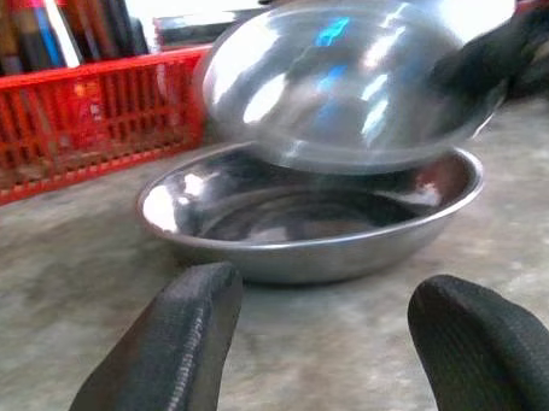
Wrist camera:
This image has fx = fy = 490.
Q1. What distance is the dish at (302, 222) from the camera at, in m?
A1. About 0.261 meters

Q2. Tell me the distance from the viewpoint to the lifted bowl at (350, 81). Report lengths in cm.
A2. About 27.8 centimeters

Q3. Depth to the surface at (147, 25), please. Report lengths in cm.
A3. About 40.7 centimeters

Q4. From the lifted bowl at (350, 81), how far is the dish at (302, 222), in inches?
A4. About 3.4 inches

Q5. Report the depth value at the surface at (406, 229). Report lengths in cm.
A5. About 18.1 centimeters

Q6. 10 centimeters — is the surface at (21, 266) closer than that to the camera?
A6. No

